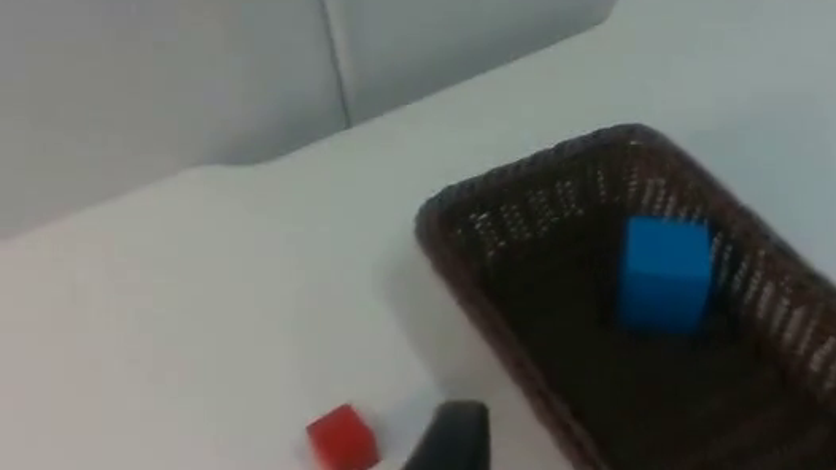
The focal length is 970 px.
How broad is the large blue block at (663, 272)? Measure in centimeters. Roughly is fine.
6 centimeters.
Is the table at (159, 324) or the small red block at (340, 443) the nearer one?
The small red block.
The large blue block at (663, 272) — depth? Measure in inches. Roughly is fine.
23 inches.
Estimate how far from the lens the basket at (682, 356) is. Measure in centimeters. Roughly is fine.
60 centimeters.
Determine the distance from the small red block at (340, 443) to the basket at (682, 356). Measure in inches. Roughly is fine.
8 inches.
